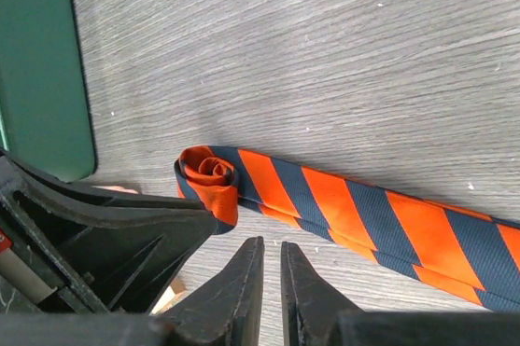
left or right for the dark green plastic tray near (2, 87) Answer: left
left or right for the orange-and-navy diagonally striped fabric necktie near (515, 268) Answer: right
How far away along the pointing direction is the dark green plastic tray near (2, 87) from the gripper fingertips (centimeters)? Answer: approx. 19.8 cm
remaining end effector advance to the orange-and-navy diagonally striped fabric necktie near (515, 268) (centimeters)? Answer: approx. 1.2 cm
